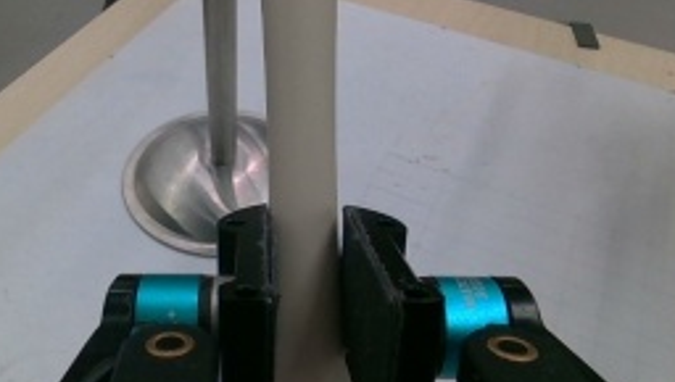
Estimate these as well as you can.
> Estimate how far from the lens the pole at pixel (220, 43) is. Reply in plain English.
The camera depth at the pole at pixel (220, 43) is 32.7 cm.
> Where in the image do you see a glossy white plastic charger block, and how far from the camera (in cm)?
I don't see a glossy white plastic charger block.
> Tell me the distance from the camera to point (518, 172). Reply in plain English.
Point (518, 172) lies at roughly 46.5 cm from the camera.
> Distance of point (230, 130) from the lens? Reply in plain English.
The photo places point (230, 130) at a depth of 38.1 cm.
